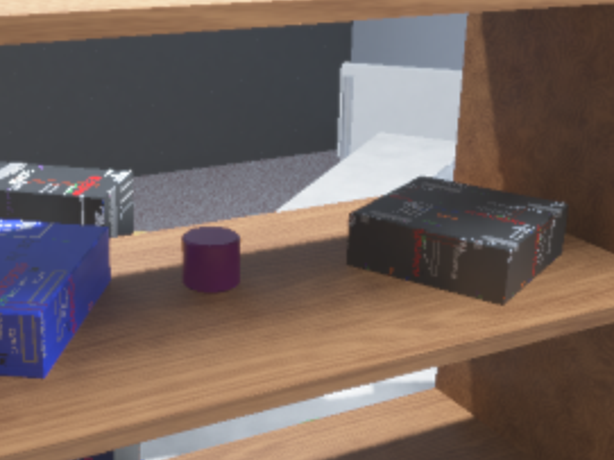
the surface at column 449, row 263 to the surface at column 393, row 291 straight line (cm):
2.9
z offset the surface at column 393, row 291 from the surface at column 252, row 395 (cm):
9.6
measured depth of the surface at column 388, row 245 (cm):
47.4
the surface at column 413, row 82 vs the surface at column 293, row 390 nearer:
surface at column 293, row 390
